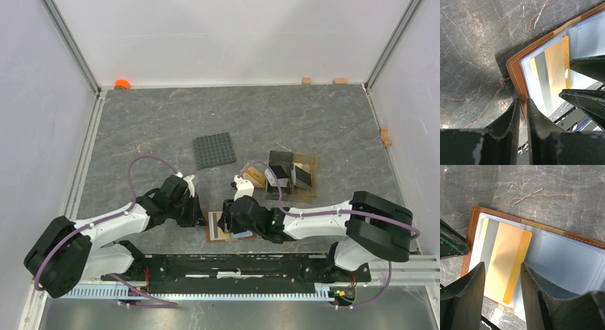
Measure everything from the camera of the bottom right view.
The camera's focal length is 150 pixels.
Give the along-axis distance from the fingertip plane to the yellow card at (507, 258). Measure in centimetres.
1.0 cm
